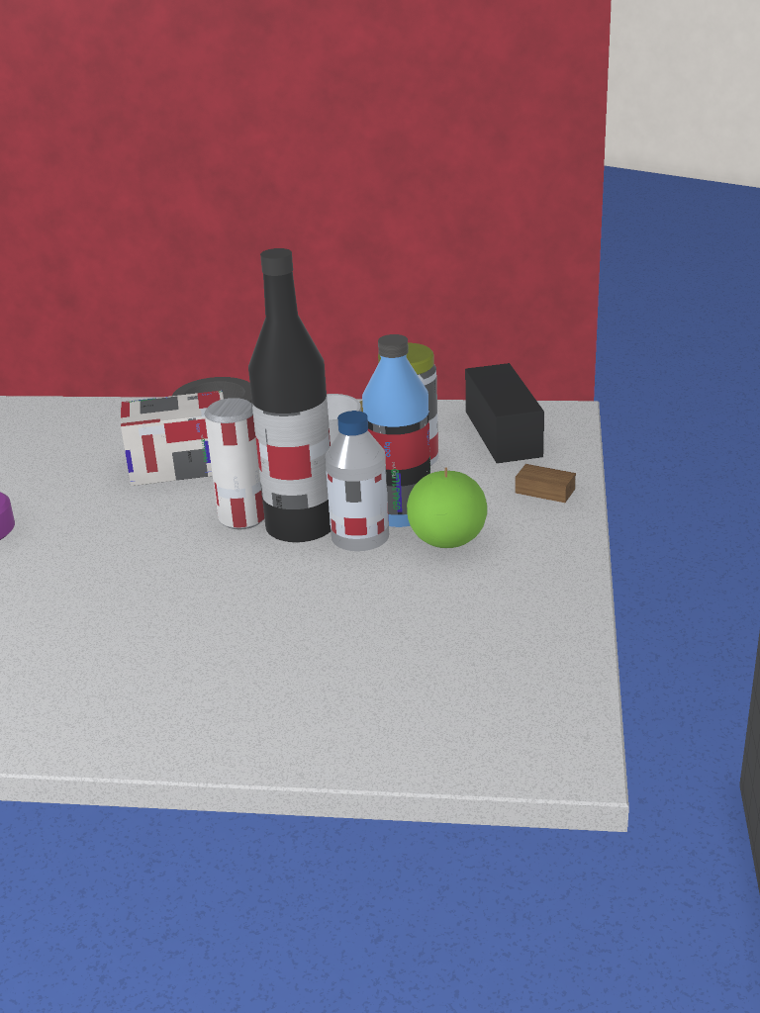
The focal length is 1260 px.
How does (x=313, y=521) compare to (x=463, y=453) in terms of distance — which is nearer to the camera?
(x=313, y=521)

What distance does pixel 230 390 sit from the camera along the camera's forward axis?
156.3 centimetres

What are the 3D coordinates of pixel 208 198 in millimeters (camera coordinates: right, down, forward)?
(-254, -457, 1860)

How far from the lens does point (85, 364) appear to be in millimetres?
2025

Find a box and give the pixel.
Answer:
(167, 437)

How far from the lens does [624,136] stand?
4.67 meters

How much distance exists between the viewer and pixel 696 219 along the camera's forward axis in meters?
4.17

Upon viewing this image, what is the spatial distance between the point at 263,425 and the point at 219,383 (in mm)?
325

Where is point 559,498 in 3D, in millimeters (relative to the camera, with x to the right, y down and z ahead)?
(194, -9, 1359)

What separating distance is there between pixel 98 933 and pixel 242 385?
766 mm

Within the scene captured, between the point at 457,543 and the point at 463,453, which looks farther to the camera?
the point at 463,453

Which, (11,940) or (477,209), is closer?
(11,940)

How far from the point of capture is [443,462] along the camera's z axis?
145.1cm

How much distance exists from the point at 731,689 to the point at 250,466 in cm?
109.8

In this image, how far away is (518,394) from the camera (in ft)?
4.79

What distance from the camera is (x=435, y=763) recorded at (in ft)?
3.32

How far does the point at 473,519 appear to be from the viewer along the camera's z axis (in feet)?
4.11

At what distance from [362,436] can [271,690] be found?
0.28 meters

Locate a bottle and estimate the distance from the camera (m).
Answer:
(289, 412), 1.238 m
